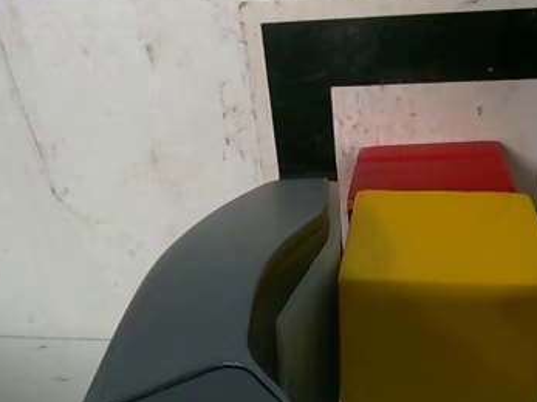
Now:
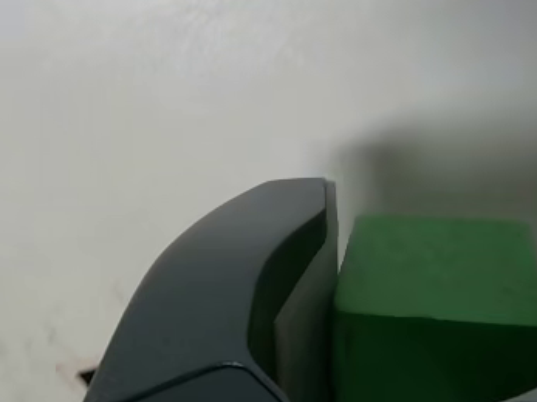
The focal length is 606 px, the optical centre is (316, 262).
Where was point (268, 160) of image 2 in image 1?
out of view
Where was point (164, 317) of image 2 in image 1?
on the gripper
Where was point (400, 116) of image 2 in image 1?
out of view
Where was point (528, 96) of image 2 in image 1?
out of view
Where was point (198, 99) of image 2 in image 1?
out of view
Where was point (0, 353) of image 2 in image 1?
out of view
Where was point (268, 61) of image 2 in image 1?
out of view
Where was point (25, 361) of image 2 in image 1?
out of view
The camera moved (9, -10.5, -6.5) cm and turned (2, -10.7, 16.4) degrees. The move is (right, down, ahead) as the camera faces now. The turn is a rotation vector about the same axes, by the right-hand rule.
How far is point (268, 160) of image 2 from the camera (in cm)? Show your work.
Match in image 1: out of view, so can't triangulate
Depth by eye ~ 17.2 cm
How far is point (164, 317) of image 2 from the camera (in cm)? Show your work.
Match in image 1: it moves with the camera, so can't triangulate
Depth by eye ~ 8.4 cm
